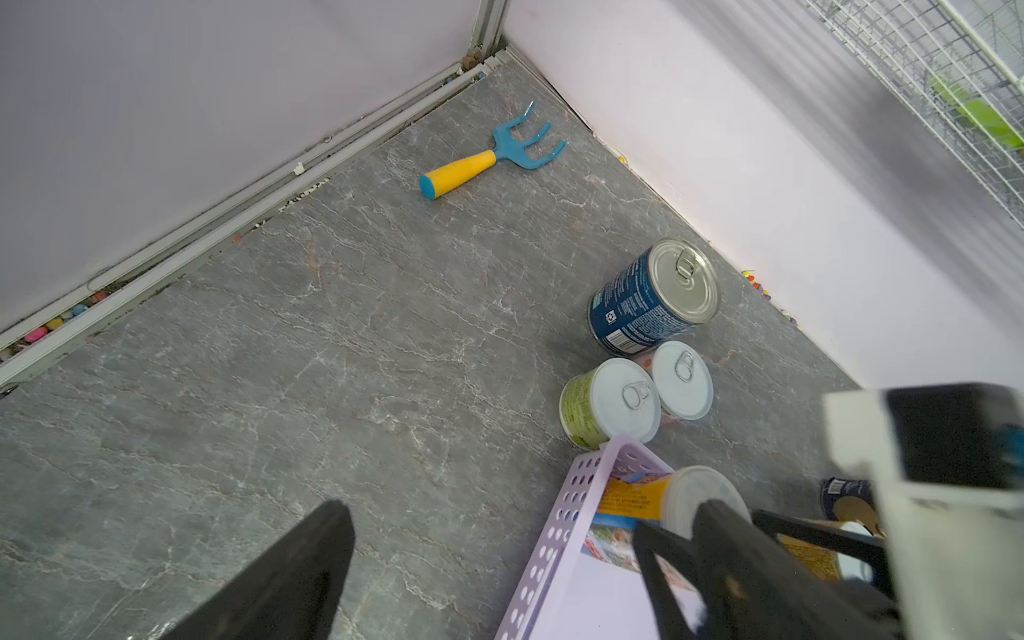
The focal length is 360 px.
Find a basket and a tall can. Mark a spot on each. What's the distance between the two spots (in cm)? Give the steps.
Basket: at (581, 590), depth ≈ 31.5 cm
Tall can: at (659, 296), depth ≈ 32.3 cm
Offset across the image ≈ 25.1 cm
Depth offset = 32.3 - 31.5 = 0.8 cm
Distance = √(offset across the image² + depth offset²) = √(25.1² + 0.8²) = 25.1 cm
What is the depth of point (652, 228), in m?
0.52
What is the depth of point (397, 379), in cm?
32.1
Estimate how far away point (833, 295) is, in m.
0.54
